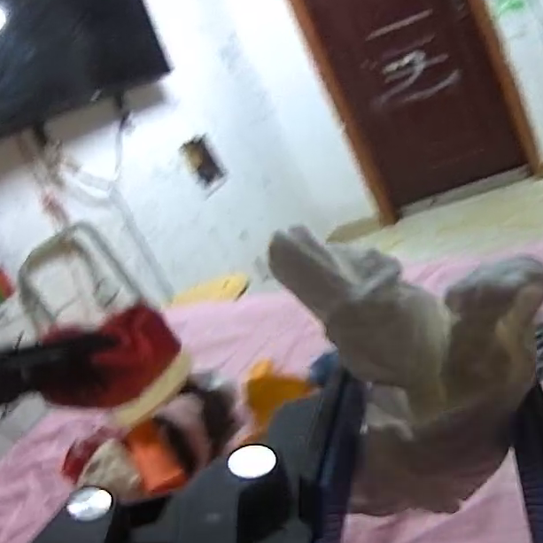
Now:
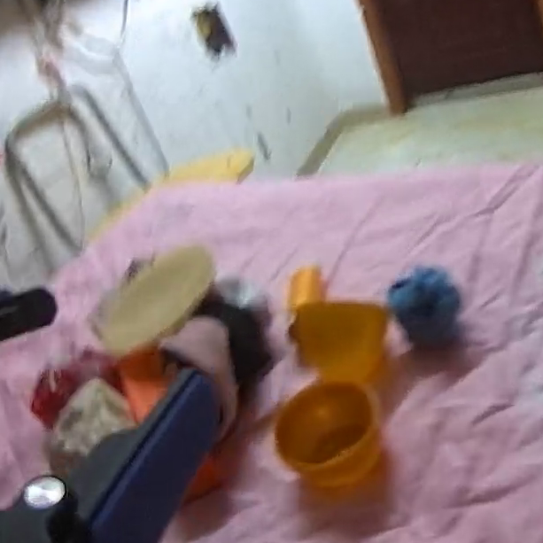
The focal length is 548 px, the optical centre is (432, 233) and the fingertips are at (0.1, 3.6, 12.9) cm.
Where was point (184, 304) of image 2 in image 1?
[169, 387]
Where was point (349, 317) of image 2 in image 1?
[286, 389]
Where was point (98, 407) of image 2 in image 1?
[112, 458]
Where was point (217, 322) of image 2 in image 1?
[194, 397]
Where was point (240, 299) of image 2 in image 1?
[212, 385]
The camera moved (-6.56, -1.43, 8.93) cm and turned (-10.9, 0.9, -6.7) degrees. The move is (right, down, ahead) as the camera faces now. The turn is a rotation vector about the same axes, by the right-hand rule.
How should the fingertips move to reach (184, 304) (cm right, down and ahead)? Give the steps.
Same point in image 1: (169, 387)
Lens distortion: too large to triangulate
Estimated depth ≈ 23.6 cm
Right of the camera ≈ -11.6 cm
Down from the camera ≈ 3.3 cm
From the fingertips = (right, down, depth) - fingertips = (-11.6, 3.3, 23.6) - (0.1, 3.6, 12.9) = (-11.7, -0.3, 10.7) cm
Between the fingers? no
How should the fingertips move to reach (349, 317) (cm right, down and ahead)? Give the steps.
Same point in image 1: (286, 389)
Lens distortion: too large to triangulate
Estimated depth ≈ 22.2 cm
Right of the camera = (x - centre x) × depth / focal length = (349 - 432) × 22.2 / 548 = -3.4 cm
Down from the camera = (y - centre y) × depth / focal length = (317 - 233) × 22.2 / 548 = 3.4 cm
From the fingertips = (right, down, depth) - fingertips = (-3.4, 3.4, 22.2) - (0.1, 3.6, 12.9) = (-3.5, -0.2, 9.3) cm
Between the fingers? no
